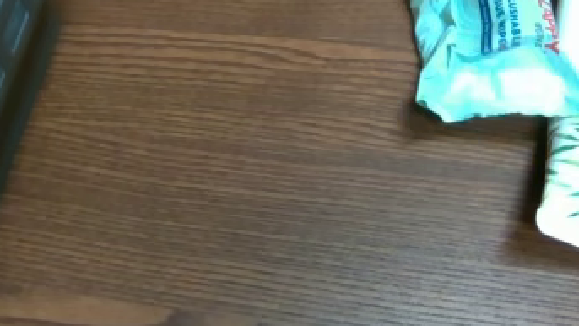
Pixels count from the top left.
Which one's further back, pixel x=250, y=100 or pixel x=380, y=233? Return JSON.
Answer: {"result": "pixel x=250, y=100"}
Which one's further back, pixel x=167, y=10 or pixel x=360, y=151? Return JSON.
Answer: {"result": "pixel x=167, y=10"}
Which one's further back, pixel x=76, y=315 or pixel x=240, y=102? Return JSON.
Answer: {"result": "pixel x=240, y=102"}
